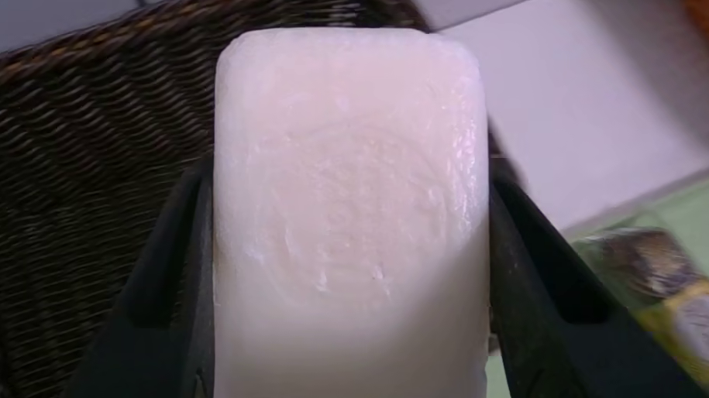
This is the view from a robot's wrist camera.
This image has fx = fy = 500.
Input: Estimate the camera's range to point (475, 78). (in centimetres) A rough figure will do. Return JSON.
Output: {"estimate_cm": 12}
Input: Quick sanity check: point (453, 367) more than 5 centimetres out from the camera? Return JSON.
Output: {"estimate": true}
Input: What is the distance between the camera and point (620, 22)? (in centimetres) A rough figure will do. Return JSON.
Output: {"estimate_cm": 38}
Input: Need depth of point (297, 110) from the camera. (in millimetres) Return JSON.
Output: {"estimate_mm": 112}
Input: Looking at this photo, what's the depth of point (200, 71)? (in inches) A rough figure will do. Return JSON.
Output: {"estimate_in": 10}
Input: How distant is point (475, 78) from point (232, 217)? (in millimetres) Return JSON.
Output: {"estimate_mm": 64}
